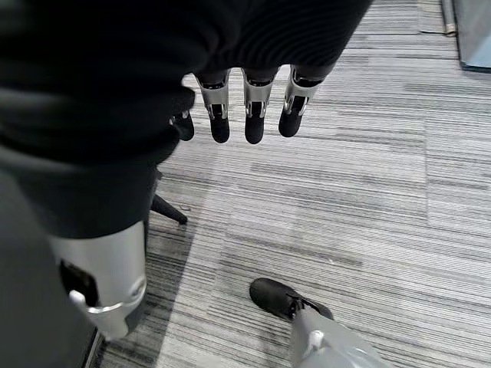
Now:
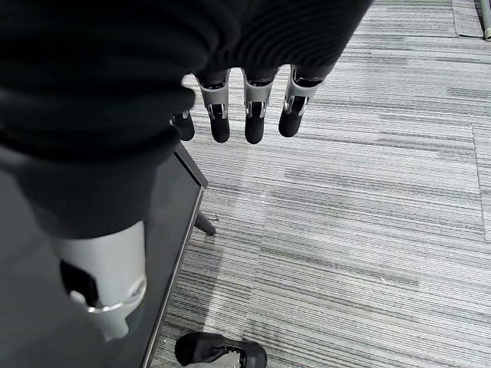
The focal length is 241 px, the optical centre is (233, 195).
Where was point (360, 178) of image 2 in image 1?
[317, 170]
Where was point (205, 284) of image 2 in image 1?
[177, 267]
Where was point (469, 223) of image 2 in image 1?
[413, 210]
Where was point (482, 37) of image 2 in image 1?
[443, 33]
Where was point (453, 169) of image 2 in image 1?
[402, 161]
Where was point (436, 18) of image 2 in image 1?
[400, 15]
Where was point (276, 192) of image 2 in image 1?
[242, 185]
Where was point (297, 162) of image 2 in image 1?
[262, 156]
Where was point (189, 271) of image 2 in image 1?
[163, 255]
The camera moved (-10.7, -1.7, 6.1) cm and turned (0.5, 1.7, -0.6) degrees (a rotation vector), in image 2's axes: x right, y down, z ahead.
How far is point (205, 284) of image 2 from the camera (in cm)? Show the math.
In image 1: (177, 267)
Lens distortion: small
With the camera's turn undone = (177, 267) rotated by (-0.5, -1.7, 0.6) degrees = (168, 269)
Parallax in x = 168 - 205 = -37 px
Pixels from centre = 168 - 233 = -65 px
Depth = (focal length · move right - pixels from centre · move ahead) / parallax = (241 · (-10.7) - (-65) · 6.1) / (-37) = (-2578.7 - (-396.5)) / (-37) = -2182.2 / (-37) = 59.0 cm
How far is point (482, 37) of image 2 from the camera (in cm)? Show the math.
In image 1: (443, 33)
Lens distortion: too large to triangulate
Depth ≈ 69.3 cm
